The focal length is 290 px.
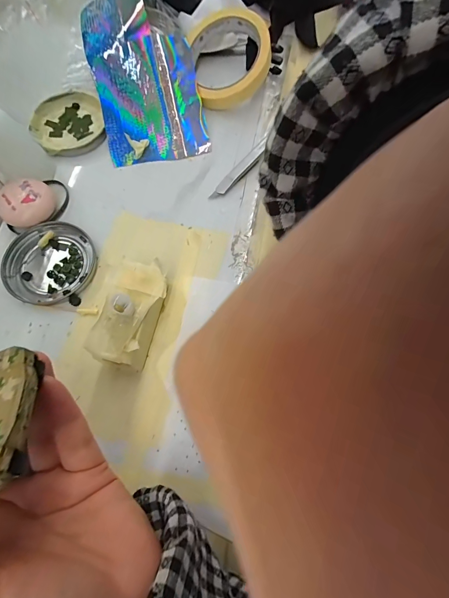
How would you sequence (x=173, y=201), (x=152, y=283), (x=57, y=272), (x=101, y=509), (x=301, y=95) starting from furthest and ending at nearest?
(x=173, y=201)
(x=57, y=272)
(x=152, y=283)
(x=101, y=509)
(x=301, y=95)

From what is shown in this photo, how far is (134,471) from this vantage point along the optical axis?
0.20m

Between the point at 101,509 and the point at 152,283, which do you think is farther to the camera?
the point at 152,283

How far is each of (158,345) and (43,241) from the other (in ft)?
0.49

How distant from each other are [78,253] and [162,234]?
0.259 feet

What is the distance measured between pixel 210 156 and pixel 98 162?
0.12 m

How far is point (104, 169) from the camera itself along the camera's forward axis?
0.988ft

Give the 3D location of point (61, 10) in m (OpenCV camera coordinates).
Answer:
(-0.204, -0.358, 0.376)

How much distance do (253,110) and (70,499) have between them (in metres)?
0.38

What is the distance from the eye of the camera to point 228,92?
30.9 cm

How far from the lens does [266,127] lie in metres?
0.32

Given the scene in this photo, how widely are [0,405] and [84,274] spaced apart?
0.17 meters

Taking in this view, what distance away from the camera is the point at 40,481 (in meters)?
0.14

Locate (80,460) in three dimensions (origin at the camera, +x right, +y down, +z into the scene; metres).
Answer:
(-0.072, 0.080, 0.137)

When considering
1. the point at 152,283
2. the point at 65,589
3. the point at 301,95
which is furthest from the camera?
the point at 152,283

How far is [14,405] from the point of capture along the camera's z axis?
0.318ft

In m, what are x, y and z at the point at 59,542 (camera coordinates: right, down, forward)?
(-0.076, 0.112, 0.125)

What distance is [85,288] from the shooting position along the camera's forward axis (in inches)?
10.00

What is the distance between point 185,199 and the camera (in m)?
0.29

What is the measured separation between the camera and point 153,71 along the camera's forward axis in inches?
12.27

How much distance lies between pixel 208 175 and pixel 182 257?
3.89 inches

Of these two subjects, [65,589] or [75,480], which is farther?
[75,480]

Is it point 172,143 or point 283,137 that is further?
point 172,143
